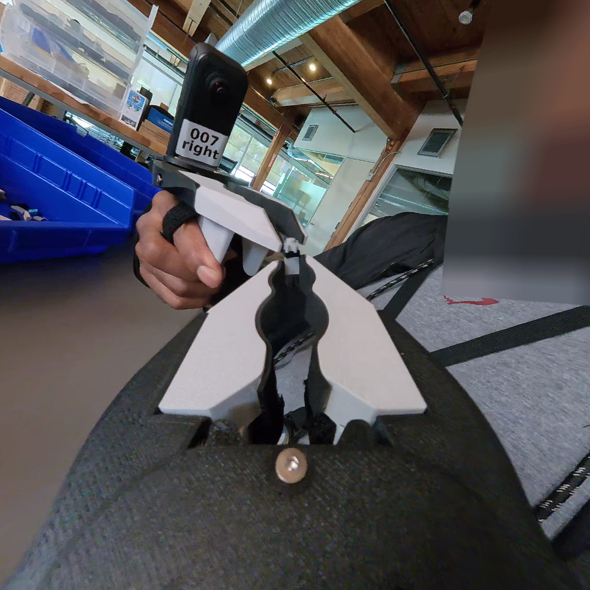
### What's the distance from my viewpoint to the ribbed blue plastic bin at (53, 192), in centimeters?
approximately 35.4 cm

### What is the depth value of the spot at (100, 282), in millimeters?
approximately 313 mm

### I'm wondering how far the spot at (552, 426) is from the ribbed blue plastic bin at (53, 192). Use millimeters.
approximately 572 mm

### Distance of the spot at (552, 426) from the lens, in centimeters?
approximately 16.4 cm

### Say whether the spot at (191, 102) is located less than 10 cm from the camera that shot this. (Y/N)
N

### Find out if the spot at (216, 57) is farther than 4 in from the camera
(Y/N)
Y

